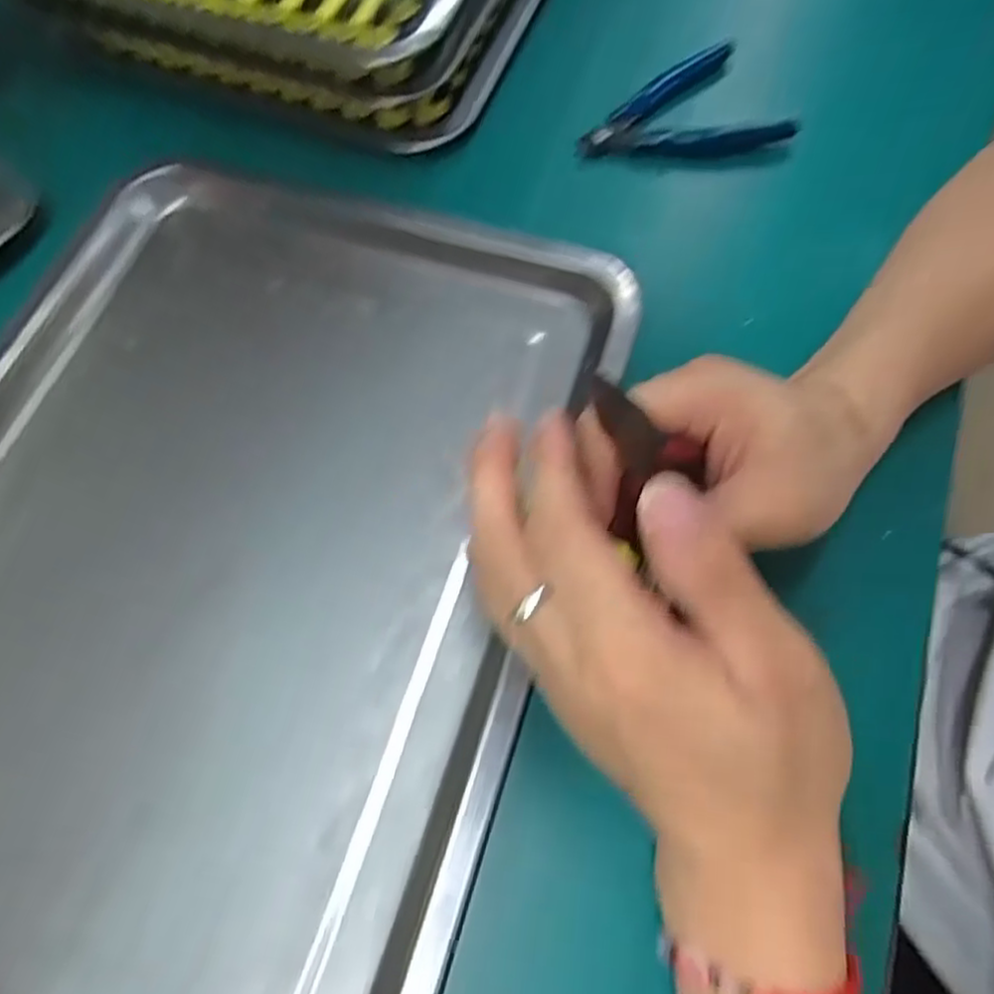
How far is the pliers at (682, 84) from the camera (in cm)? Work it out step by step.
Edges: (578, 148), (798, 123)
Actual span across the line of sight ~ 12.7 cm
Apparent span = sqrt((798 - 578)**2 + (148 - 123)**2) = 221 px
Focal length ~ 720 px
Distance from the camera = focal length * actual span / apparent span = 720 * 12.7 / 221 = 41.4 cm
